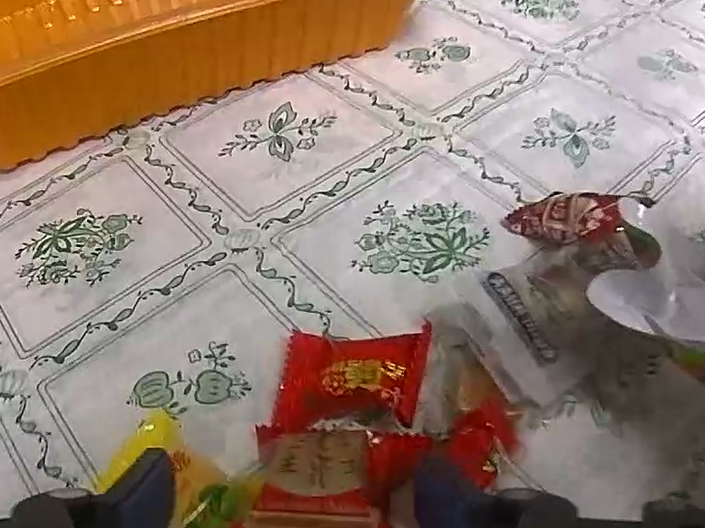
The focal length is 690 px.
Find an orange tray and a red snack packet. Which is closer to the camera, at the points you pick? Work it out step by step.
Orange tray: pixel (59, 21), depth ≈ 38.2 cm
Red snack packet: pixel (329, 376), depth ≈ 20.2 cm
Comparison: 20.2 < 38.2
Closer to the camera: red snack packet
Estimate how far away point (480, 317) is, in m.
0.20
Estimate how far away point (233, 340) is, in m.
0.23
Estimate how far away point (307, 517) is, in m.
0.15
